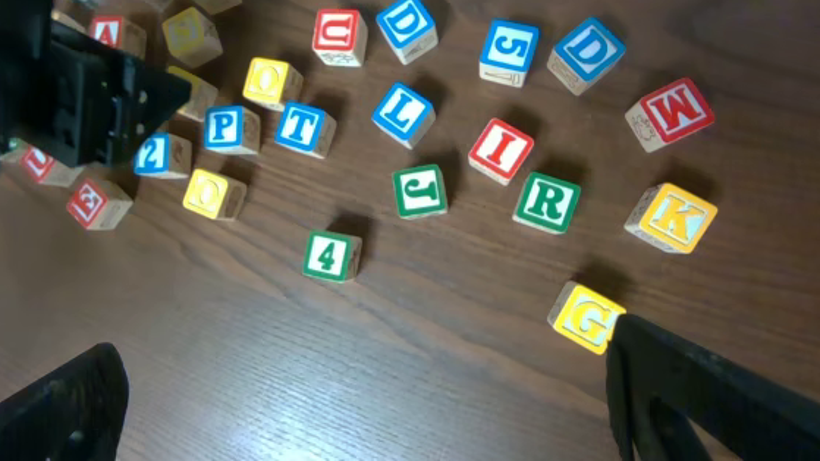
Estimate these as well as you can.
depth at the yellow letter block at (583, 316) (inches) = 10.7
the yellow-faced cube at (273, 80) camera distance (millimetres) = 338
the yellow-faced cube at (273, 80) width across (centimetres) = 3.8
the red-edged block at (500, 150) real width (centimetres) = 2.9
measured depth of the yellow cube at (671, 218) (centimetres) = 26.4
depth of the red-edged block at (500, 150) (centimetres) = 29.2
